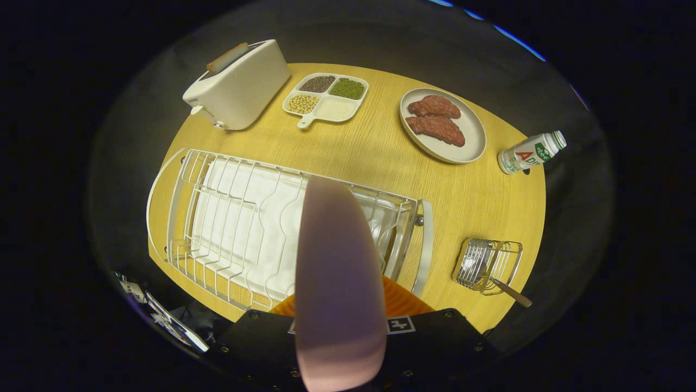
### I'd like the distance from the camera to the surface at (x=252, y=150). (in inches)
Maybe 11 in.

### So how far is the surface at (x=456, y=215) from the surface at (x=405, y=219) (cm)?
It's about 11 cm.

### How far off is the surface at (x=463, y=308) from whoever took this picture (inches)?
10 in from the camera.

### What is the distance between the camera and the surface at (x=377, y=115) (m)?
It's roughly 0.30 m from the lens.

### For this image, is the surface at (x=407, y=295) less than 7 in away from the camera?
Yes

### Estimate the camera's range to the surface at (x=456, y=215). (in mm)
Roughly 278 mm.

